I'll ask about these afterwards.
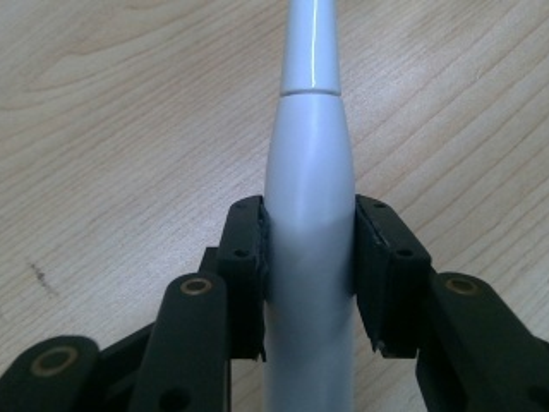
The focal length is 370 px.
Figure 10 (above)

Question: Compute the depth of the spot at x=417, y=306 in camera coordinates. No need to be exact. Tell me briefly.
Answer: Around 76 mm.

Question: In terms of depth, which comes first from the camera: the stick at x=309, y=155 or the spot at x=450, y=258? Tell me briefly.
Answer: Should be the stick at x=309, y=155.

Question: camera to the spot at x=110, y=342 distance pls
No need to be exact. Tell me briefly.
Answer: Looks like 139 mm.

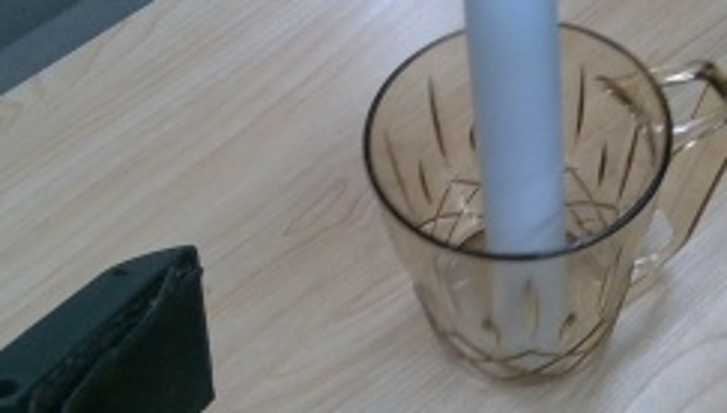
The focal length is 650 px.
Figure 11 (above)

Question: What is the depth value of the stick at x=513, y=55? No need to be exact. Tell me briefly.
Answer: Roughly 159 mm from the viewpoint.

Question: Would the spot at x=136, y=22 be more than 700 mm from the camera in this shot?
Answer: No

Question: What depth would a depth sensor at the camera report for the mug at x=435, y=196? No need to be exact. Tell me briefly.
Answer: 209 mm, roughly.

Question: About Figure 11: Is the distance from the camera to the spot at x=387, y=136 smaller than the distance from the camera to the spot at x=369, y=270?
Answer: Yes

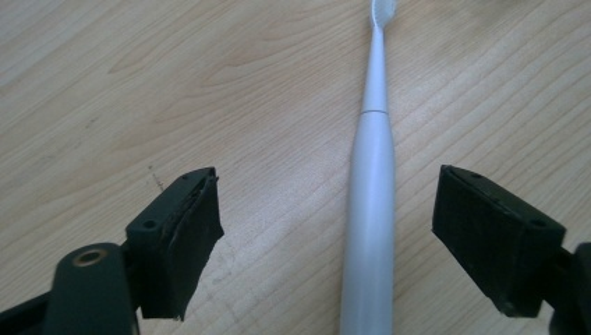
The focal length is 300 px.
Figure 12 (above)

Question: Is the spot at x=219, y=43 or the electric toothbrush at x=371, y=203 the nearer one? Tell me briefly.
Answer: The electric toothbrush at x=371, y=203 is closer to the camera.

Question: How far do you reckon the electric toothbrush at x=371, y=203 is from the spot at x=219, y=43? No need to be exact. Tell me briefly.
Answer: Around 150 mm.

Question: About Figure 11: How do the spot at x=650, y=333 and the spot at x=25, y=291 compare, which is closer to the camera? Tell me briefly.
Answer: The spot at x=650, y=333 is closest.

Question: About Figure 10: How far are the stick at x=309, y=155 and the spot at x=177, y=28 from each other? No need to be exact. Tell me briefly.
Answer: Estimated: 97 mm.

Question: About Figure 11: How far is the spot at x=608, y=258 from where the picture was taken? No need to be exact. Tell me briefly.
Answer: It's roughly 164 mm from the lens.

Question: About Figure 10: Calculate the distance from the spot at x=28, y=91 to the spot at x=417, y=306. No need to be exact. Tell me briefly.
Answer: They're about 162 mm apart.

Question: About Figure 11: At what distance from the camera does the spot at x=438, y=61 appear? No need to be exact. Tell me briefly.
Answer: Maybe 187 mm.

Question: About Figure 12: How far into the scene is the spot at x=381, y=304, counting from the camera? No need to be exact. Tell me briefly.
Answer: I'd say 148 mm.

